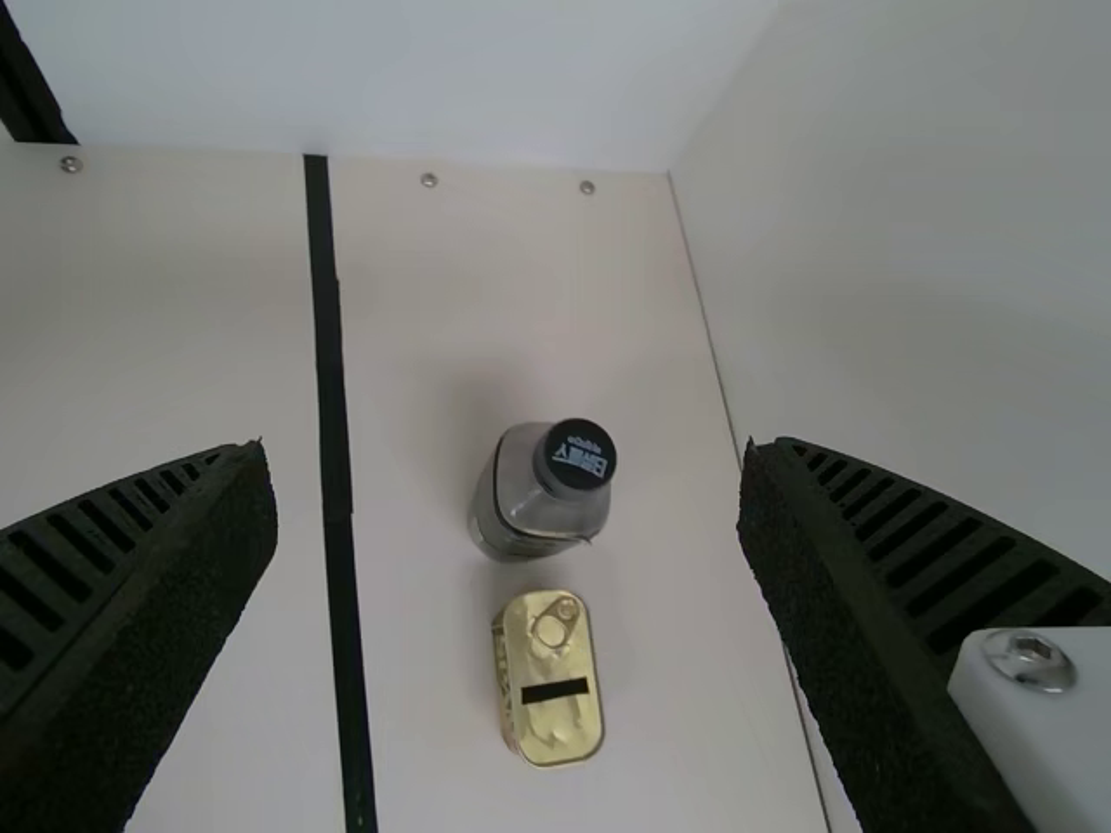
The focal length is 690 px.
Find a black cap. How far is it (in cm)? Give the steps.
Position in the image: (580, 452)
Endpoints: (544, 454), (615, 454)
Size in pixels = 615 − 544 = 71 px
Actual size ≈ 3.6 cm
Depth = focal length × actual size ÷ size in pixels = 690 × 3.6 ÷ 71 = 35.0 cm
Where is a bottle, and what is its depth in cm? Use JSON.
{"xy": [542, 495], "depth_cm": 35.0}
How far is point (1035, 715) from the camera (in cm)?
5.6
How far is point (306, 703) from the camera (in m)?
0.413
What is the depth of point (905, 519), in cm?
8.6
